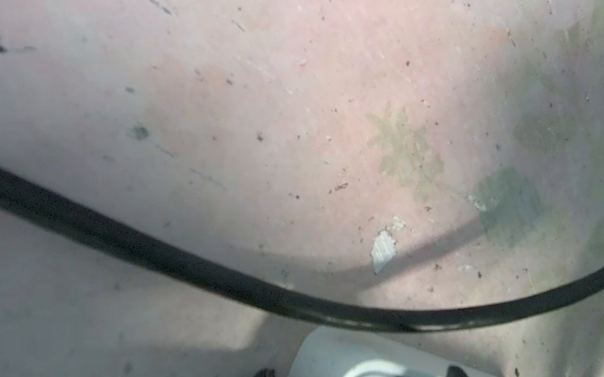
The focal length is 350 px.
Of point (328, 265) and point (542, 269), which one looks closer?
point (328, 265)

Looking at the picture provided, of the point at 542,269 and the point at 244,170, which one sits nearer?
the point at 244,170

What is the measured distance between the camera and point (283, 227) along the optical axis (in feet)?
0.323

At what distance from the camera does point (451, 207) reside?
12.1 cm

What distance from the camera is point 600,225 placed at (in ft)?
0.531

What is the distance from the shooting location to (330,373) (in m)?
0.091

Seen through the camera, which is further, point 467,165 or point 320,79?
point 467,165

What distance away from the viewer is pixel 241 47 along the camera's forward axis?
9.0cm

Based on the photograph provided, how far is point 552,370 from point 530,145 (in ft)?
0.346

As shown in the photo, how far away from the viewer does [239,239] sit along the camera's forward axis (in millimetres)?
95

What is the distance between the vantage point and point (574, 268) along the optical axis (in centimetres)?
15.5

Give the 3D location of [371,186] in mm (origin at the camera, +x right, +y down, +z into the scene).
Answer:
(22, 0, 108)

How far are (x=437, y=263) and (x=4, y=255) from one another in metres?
0.115

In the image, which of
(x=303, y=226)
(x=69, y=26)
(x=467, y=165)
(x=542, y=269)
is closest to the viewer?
(x=69, y=26)

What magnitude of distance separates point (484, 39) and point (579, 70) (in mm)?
65

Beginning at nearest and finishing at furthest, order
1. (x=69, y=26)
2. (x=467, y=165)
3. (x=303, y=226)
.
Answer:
(x=69, y=26) < (x=303, y=226) < (x=467, y=165)

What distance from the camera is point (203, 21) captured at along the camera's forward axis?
0.087 metres

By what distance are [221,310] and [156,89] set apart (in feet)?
0.171

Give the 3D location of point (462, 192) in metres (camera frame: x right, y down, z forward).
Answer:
(0.060, 0.002, 0.122)

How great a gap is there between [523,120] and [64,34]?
148 millimetres

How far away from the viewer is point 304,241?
0.332 ft

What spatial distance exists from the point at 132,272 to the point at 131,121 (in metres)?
0.031

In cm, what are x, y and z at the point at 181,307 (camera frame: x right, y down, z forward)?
(-2.8, 2.7, 9.1)
